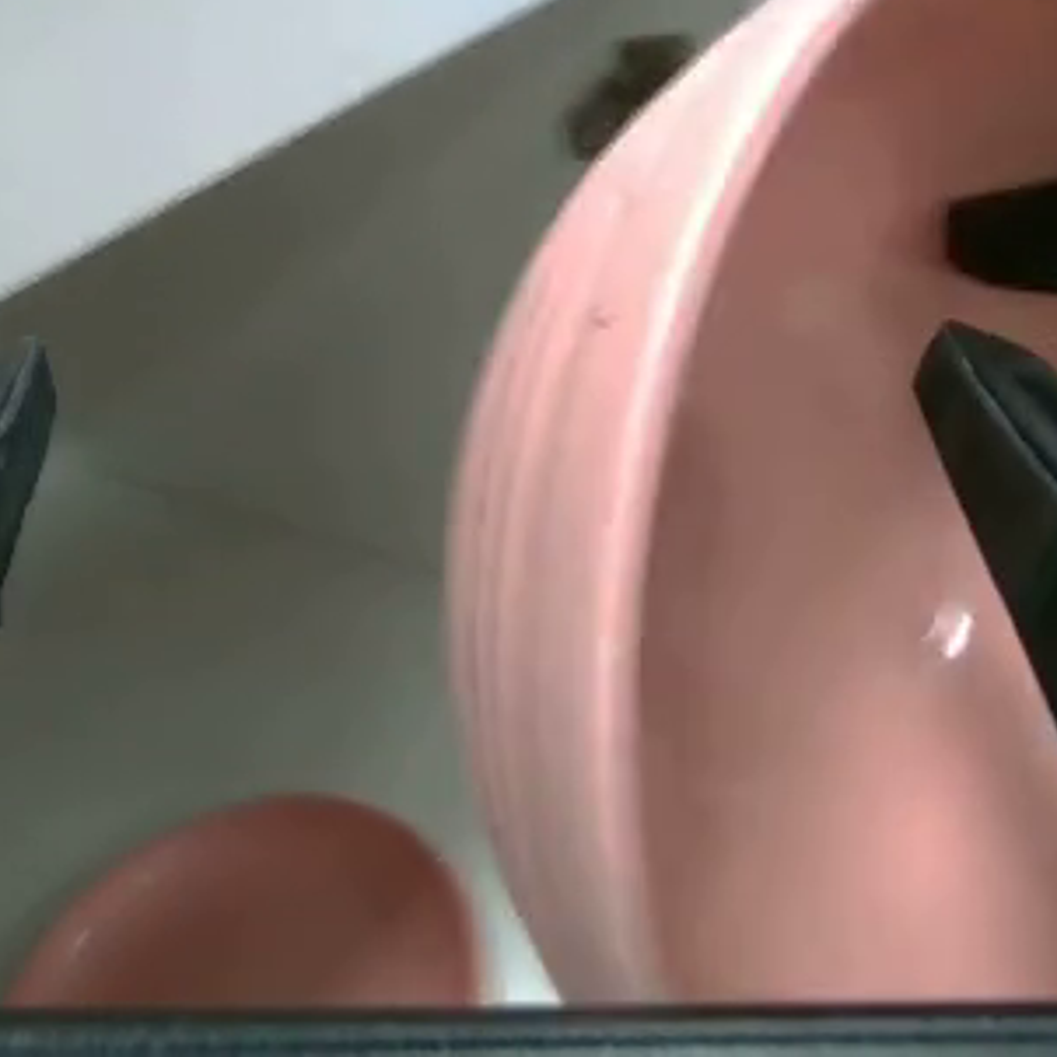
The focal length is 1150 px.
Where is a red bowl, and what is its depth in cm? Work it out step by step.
Pixel: (264, 901)
Opposite edges: (75, 901), (467, 901)
Size in the image = 467 - 75 = 392 px
Real size: about 13.0 cm
Depth = focal length * real size / size in the image = 1150 * 13.0 / 392 = 38.1 cm
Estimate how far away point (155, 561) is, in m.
0.63
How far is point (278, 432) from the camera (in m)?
0.55
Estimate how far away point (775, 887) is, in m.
0.16
